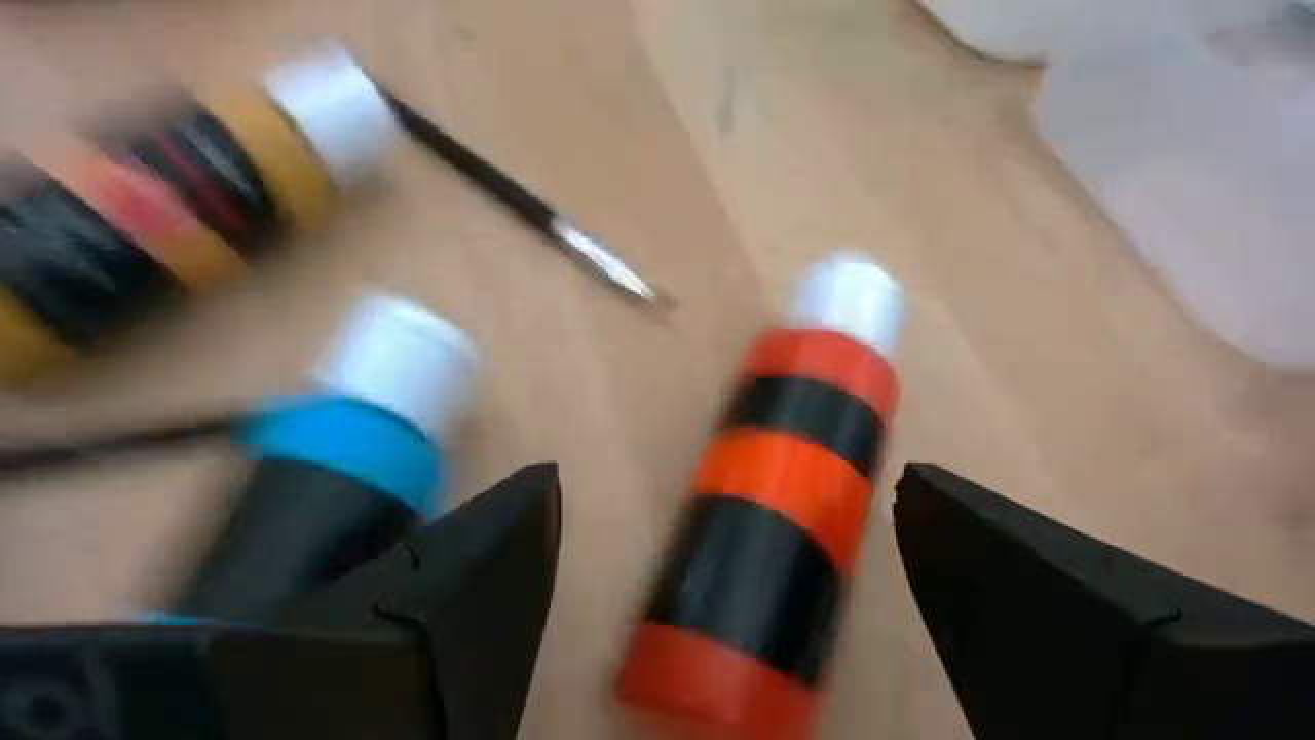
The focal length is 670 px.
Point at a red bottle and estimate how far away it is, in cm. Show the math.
Location: (771, 512)
Endpoints: (692, 480), (863, 524)
Span in pixels = √((863 − 692)² + (524 − 480)²) = 177 px
Actual span ≈ 3.2 cm
Depth = focal length × actual span ÷ span in pixels = 670 × 3.2 ÷ 177 = 12.1 cm
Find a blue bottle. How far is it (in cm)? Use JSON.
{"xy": [352, 445], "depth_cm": 10.5}
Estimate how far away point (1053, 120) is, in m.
0.210
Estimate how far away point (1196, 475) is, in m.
0.158
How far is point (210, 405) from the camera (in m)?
0.138
